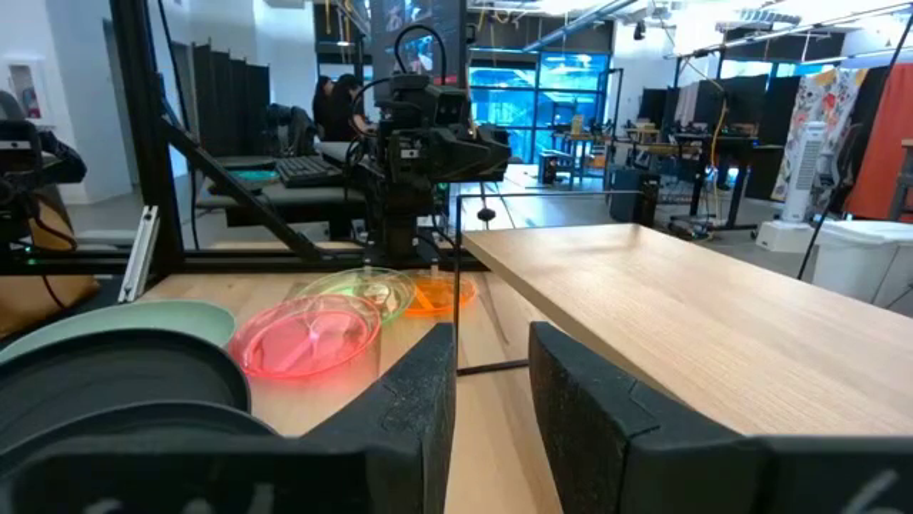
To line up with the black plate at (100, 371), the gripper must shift left.
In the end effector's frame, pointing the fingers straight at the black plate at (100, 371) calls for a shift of 29 cm to the left and 16 cm down.
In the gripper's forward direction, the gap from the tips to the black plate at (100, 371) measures 21 cm.
